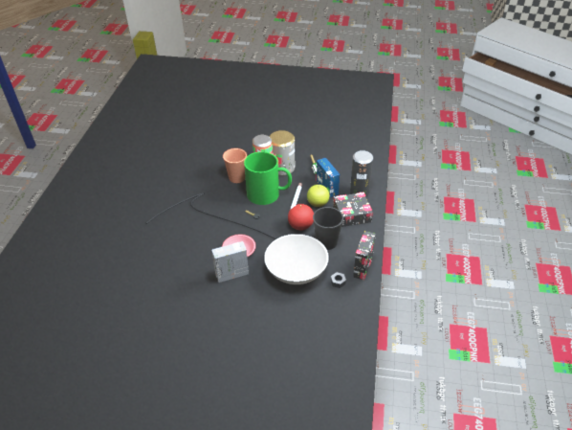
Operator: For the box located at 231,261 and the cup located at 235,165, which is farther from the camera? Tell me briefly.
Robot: The cup, by depth.
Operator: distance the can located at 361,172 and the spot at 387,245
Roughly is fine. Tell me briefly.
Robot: Estimated: 3 ft.
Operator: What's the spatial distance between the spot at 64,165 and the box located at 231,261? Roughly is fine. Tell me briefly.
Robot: Best guess: 2 ft.
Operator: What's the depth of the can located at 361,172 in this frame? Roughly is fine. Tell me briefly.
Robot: I'd say 5 ft.
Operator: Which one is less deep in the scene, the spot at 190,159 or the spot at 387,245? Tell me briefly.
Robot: Should be the spot at 190,159.
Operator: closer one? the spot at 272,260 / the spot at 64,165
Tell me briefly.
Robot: Should be the spot at 272,260.
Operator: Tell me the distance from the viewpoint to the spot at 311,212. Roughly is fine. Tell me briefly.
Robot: The camera is 5 ft from the spot at 311,212.
